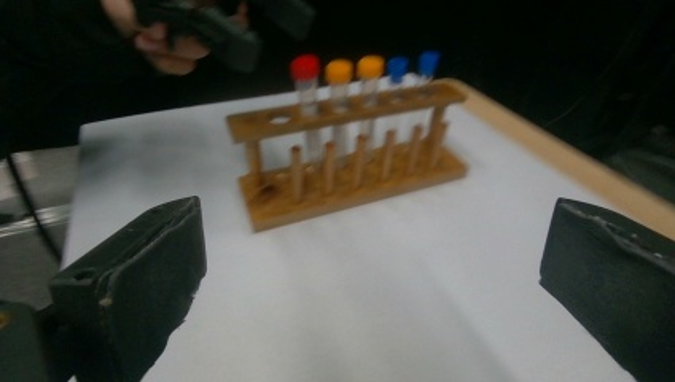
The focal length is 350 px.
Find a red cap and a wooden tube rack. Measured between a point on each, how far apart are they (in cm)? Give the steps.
Red cap: pixel (306, 62), depth: about 27.8 cm
Wooden tube rack: pixel (301, 191), depth: about 31.8 cm
Gap in the image plane: about 10.4 cm
Depth gap = 31.8 - 27.8 = 4.0 cm
Distance = sqrt(gap in the image plane^2 + depth gap^2) = sqrt(10.4^2 + 4.0^2) = 11.1 cm
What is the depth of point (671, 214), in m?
0.385
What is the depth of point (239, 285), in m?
0.270
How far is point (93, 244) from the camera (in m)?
0.294
